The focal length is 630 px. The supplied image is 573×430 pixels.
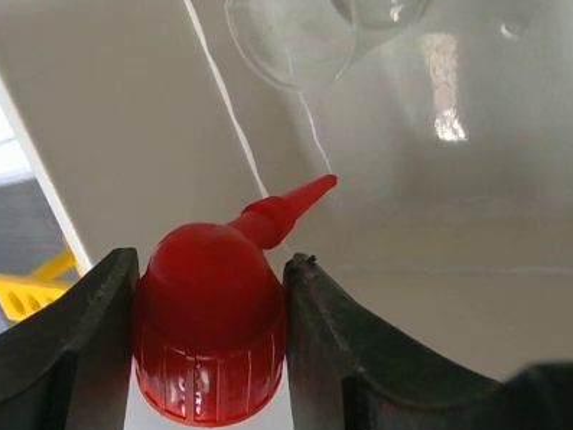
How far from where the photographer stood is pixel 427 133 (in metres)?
0.30

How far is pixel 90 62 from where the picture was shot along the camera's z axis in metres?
0.26

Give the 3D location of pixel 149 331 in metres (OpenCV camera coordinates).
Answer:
(-0.028, 0.024, 0.128)

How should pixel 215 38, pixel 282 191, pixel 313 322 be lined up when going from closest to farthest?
1. pixel 313 322
2. pixel 215 38
3. pixel 282 191

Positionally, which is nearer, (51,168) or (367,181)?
(51,168)

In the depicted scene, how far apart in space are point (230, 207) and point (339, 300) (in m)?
0.21

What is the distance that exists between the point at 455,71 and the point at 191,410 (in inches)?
8.03

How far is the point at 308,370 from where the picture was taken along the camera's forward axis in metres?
0.10

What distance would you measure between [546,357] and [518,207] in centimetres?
9.1

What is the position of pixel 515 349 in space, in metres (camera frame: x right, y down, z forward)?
(0.079, 0.047, 0.229)

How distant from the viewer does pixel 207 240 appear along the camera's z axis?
0.440 ft

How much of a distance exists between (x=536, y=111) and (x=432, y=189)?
65 mm

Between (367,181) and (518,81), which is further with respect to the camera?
(367,181)

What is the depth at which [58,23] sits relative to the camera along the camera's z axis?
245 millimetres

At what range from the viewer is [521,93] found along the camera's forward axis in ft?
0.88

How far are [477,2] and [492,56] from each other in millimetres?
24

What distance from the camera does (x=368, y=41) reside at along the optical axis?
0.29 metres

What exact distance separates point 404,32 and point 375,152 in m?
0.07

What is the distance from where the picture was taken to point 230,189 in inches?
12.24

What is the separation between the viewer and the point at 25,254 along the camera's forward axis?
2.117 feet

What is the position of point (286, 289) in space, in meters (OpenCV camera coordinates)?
(0.000, 0.015, 0.126)

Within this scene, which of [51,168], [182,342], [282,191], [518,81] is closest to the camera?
[182,342]

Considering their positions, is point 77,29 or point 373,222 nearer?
point 77,29
